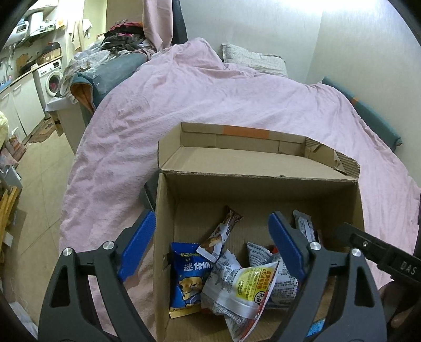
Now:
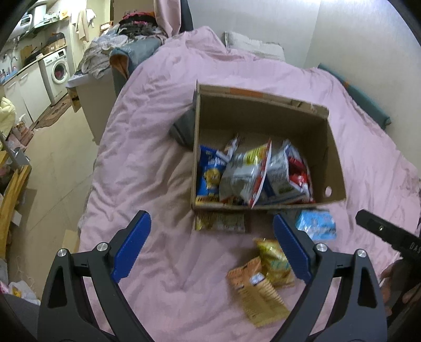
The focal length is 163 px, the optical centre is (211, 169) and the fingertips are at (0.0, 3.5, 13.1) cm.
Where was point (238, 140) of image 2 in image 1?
[231, 223]
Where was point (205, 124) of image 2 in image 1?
[183, 198]
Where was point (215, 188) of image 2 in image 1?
[196, 295]
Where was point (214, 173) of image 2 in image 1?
[193, 282]
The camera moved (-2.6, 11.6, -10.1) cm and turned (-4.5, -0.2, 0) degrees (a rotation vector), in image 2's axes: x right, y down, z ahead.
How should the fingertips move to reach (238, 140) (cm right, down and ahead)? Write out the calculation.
Match in image 1: (231, 223)
Lens distortion: small
Without the rotation = (231, 223) rotated by (4.5, 0.2, 0) degrees = (231, 209)
Shift in y = 209 - 140 = 69 px
Pixels from centre = 209 - 169 = 40 px
Depth = (focal length * move down - pixels from centre * move ahead) / shift = (163 * 11.6 - 40 * (-10.1)) / 69 = (1890.8 - (-404)) / 69 = 2294.8 / 69 = 33.3 cm
Right of the camera: about 5.7 cm
Down from the camera: about -6.0 cm
From the fingertips = (right, down, depth) - fingertips = (5.7, -6.0, 33.3) - (0.0, 3.5, 13.1) = (5.7, -9.5, 20.2) cm
Would closing now pinch that exact spot? no
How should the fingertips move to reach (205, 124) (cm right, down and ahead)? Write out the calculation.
Match in image 1: (183, 198)
Lens distortion: small
Without the rotation = (183, 198) rotated by (4.5, 0.2, 0) degrees = (184, 185)
Shift in y = 185 - 124 = 61 px
Pixels from centre = 185 - 169 = 16 px
Depth = (focal length * move down - pixels from centre * move ahead) / shift = (163 * 11.6 - 16 * (-10.1)) / 61 = (1890.8 - (-161.6)) / 61 = 2052.4 / 61 = 33.6 cm
Right of the camera: about -1.2 cm
Down from the camera: about -9.5 cm
From the fingertips = (right, down, depth) - fingertips = (-1.2, -9.5, 33.6) - (0.0, 3.5, 13.1) = (-1.2, -13.0, 20.5) cm
Would closing now pinch that exact spot? no
